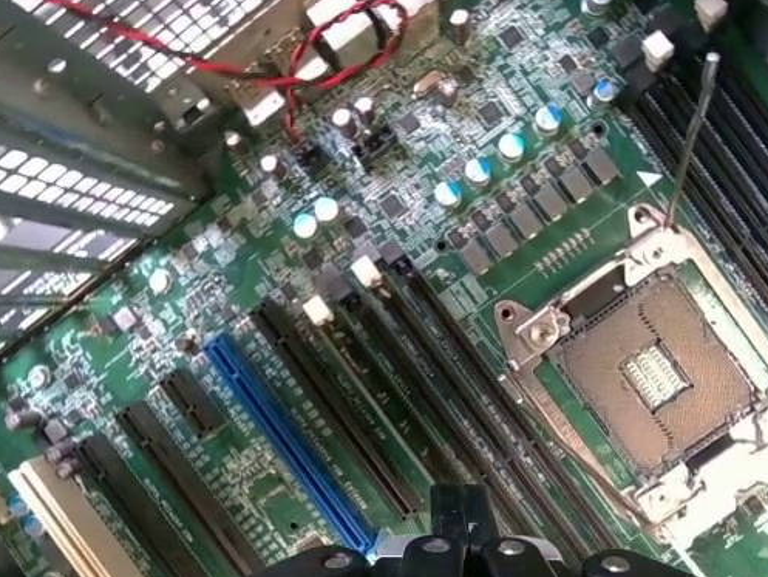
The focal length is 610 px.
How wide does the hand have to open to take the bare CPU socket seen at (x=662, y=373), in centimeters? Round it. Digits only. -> 5
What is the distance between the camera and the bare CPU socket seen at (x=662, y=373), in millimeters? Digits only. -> 209
